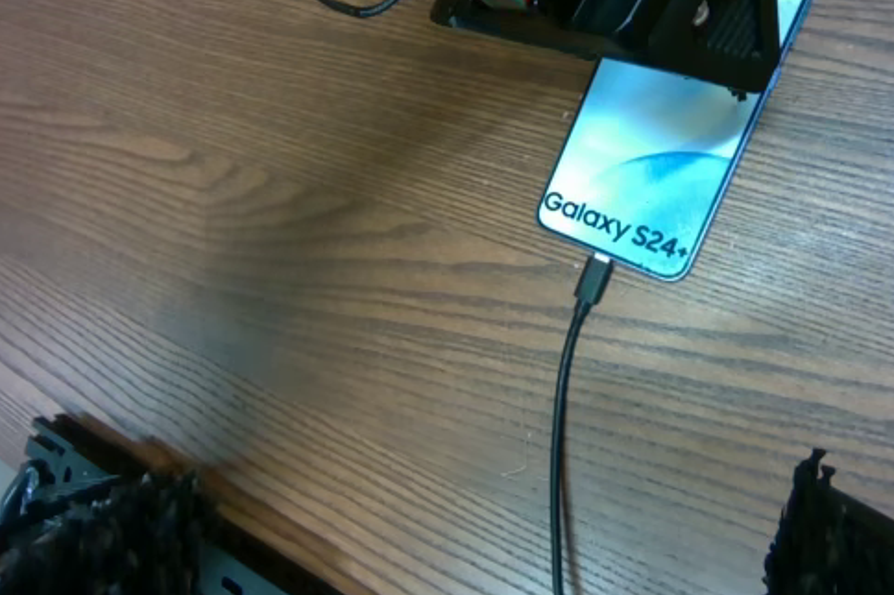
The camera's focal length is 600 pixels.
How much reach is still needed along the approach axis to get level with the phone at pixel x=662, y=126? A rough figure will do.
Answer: 199 millimetres
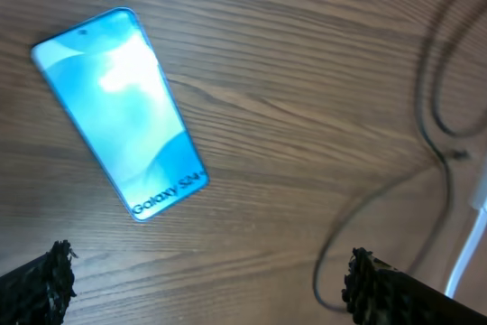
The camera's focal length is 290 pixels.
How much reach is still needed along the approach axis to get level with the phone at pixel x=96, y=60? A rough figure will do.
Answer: 148 millimetres
